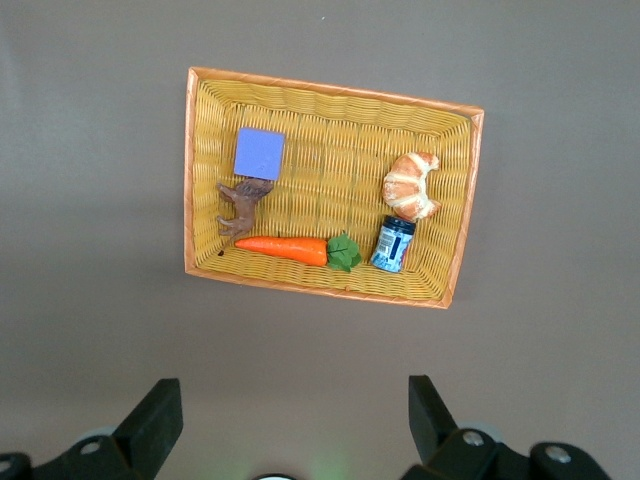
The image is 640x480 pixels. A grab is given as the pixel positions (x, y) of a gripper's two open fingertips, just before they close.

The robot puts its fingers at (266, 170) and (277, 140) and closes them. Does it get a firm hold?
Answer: No

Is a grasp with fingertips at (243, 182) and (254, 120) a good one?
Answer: Yes

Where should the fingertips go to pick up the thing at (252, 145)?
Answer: [[233, 149], [291, 158]]

